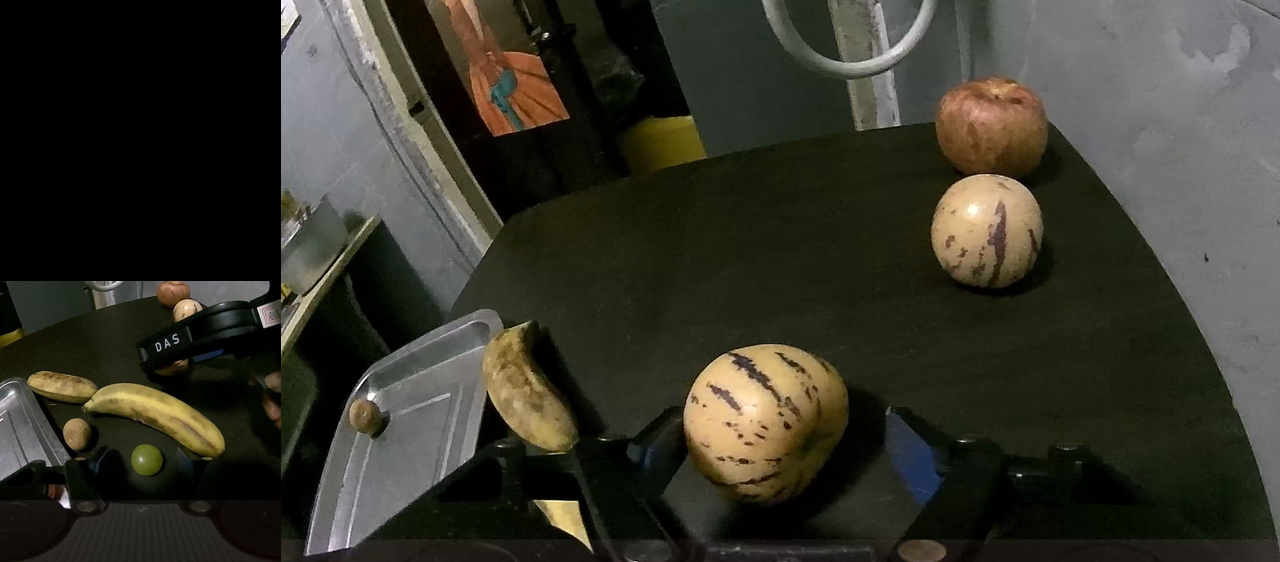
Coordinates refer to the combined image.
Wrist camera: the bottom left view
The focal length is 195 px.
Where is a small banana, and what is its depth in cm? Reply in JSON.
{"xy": [62, 386], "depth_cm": 19.3}
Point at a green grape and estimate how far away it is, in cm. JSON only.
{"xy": [147, 459], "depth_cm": 14.9}
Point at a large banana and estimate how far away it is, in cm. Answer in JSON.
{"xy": [157, 417], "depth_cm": 16.4}
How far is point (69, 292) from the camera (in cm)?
86.0
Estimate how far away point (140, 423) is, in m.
0.195
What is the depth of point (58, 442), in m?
0.166
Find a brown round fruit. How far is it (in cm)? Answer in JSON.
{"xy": [77, 434], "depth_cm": 16.4}
